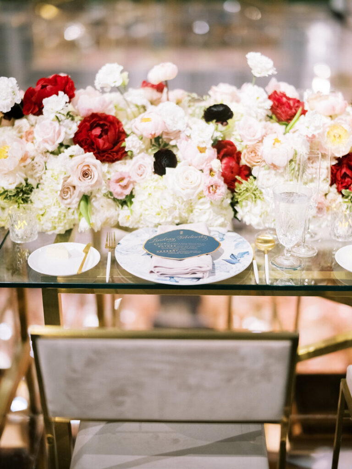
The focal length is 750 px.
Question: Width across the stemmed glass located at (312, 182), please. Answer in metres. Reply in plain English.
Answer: To grasp the stemmed glass located at (312, 182), the gripper must open about 0.06 m.

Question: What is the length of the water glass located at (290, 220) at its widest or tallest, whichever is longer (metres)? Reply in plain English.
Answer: The longest measurement of the water glass located at (290, 220) is around 0.19 m.

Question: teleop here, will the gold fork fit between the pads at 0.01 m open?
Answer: No

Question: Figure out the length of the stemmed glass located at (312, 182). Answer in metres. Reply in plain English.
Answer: From one end to the other, the stemmed glass located at (312, 182) is roughly 0.25 m.

